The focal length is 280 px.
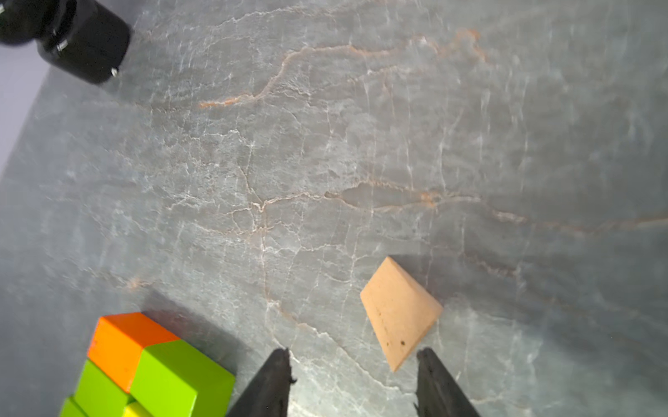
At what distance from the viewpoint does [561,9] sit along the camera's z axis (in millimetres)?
150

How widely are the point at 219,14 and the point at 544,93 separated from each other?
0.305 m

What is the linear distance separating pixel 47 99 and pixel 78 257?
31.1 centimetres

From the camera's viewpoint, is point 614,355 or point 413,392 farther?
point 413,392

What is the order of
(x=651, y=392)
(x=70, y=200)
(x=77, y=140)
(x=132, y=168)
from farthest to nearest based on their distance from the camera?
(x=77, y=140) → (x=70, y=200) → (x=132, y=168) → (x=651, y=392)

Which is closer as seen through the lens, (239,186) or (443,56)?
(443,56)

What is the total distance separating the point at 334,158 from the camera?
19.8cm

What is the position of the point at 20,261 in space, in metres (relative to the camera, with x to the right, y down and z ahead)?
(-0.415, 0.067, 0.395)

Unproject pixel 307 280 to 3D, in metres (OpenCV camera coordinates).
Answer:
(-0.017, 0.045, 0.189)

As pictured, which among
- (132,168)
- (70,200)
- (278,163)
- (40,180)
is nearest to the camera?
(278,163)

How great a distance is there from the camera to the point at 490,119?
0.512 feet

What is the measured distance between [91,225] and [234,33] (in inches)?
9.99

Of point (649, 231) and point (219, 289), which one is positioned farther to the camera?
point (219, 289)

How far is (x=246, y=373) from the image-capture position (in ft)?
0.649

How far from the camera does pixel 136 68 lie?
357 millimetres

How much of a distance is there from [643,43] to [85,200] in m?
0.501

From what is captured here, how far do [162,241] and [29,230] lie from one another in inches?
11.40

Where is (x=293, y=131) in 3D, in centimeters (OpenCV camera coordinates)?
(-3.1, -5.6, 22.0)

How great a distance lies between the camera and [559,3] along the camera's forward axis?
0.151 meters

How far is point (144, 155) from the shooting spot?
1.015 ft

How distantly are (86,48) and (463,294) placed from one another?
1.531 feet

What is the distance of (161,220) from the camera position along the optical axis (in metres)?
0.273

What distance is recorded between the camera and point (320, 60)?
222mm
